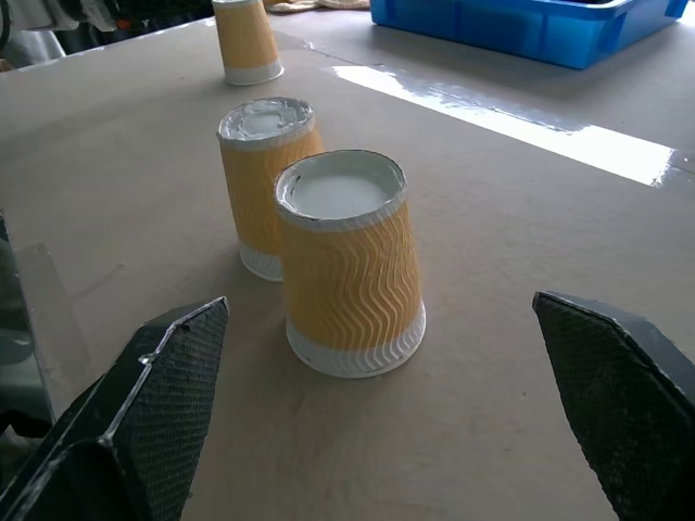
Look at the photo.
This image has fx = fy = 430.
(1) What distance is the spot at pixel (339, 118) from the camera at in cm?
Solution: 41.3 cm
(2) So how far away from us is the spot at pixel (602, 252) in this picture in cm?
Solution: 24.6 cm
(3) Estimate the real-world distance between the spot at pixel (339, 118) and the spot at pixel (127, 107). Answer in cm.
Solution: 25.4 cm
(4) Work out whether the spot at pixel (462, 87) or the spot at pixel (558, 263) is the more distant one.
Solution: the spot at pixel (462, 87)
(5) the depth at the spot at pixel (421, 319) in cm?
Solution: 21.4 cm
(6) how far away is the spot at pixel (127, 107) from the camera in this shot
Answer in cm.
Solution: 48.2 cm
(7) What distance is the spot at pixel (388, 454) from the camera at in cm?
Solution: 17.5 cm
